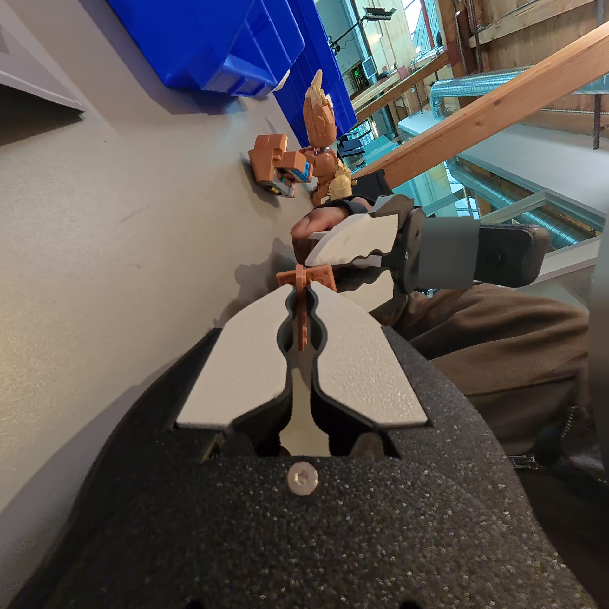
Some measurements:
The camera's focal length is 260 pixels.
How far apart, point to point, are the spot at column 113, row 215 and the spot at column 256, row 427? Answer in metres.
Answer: Roughly 0.127m.
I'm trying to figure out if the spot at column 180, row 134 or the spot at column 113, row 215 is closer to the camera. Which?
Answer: That would be the spot at column 113, row 215.
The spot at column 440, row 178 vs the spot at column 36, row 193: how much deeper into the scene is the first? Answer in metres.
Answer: Around 4.719m, I think.
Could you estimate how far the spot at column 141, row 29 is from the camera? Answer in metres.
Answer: It's about 0.184m away.
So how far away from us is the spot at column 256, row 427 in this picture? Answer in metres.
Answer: About 0.068m from the camera.
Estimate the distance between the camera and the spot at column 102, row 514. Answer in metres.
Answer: It's roughly 0.048m from the lens.
